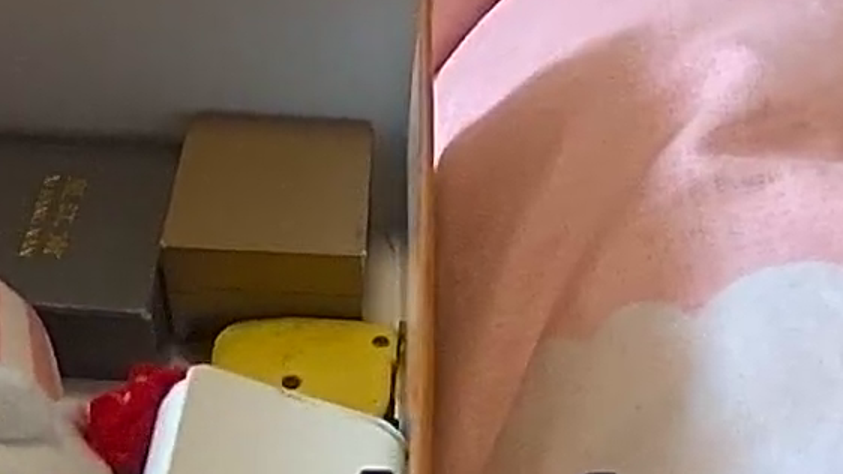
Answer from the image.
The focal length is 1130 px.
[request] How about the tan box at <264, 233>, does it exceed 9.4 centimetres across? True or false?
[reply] False.
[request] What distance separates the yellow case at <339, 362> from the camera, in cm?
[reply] About 31.3 centimetres.
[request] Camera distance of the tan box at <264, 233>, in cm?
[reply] Roughly 31.4 centimetres.
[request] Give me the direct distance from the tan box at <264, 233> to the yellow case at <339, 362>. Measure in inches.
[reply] About 1.7 inches.
